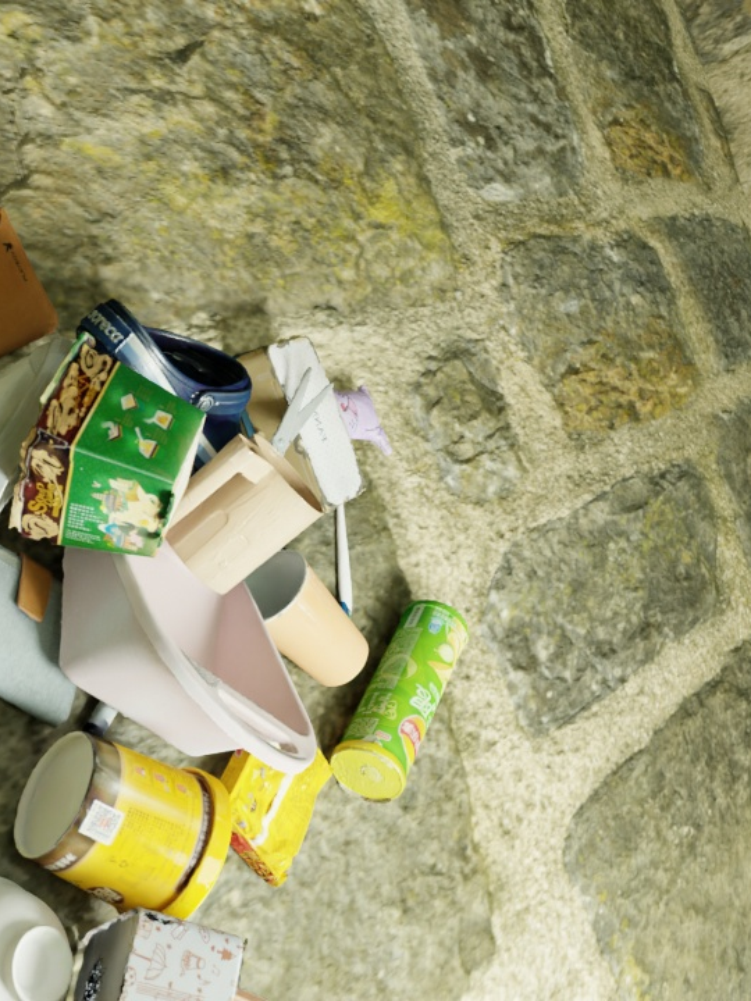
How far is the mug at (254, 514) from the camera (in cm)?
99.0
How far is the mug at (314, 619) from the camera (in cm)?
114.0
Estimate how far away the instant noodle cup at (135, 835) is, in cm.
89.6
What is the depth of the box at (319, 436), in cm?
121.4
